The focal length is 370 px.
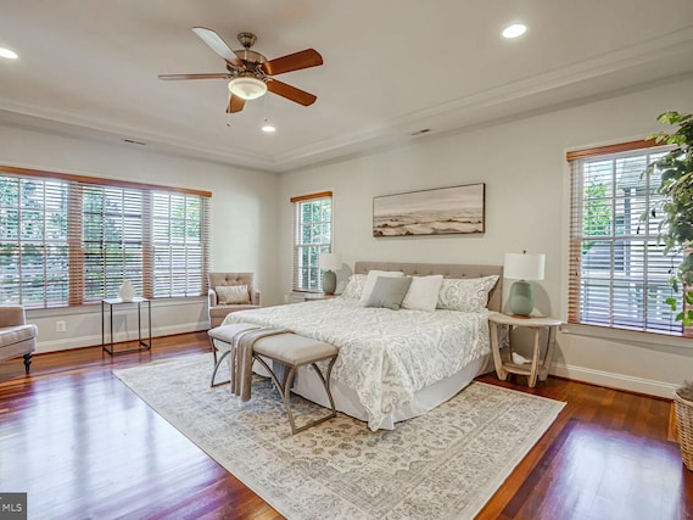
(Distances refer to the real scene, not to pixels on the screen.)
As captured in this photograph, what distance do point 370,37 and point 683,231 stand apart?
2336 mm

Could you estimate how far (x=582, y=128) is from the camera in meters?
3.57

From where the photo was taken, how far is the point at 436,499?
1860 mm

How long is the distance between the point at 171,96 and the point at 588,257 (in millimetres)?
4326

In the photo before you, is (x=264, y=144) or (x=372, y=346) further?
(x=264, y=144)

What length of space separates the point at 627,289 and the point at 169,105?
4759 millimetres

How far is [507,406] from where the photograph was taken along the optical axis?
3031 mm

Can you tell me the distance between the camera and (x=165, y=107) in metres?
3.86

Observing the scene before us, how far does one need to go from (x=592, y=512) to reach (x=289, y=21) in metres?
3.26

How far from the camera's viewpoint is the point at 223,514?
1.72 metres

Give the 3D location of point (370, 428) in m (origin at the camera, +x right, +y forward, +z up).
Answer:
(0.16, 2.47, -1.12)

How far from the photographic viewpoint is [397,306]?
13.0ft

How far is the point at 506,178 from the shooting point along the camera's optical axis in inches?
160

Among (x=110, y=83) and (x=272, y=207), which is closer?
(x=110, y=83)

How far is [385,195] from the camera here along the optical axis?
202 inches

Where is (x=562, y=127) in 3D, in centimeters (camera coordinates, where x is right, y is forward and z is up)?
(210, 369, 130)

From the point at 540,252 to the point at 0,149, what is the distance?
5.97m

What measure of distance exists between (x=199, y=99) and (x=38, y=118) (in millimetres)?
1848

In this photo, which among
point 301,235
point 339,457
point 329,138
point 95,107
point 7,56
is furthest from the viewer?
point 301,235

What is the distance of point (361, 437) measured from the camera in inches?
96.5

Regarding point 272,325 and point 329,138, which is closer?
point 272,325

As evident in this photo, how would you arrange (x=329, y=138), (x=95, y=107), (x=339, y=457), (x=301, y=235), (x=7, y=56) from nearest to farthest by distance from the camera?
(x=339, y=457) < (x=7, y=56) < (x=95, y=107) < (x=329, y=138) < (x=301, y=235)

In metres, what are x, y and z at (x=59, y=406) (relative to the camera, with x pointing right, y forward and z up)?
(-2.30, 2.86, -1.17)
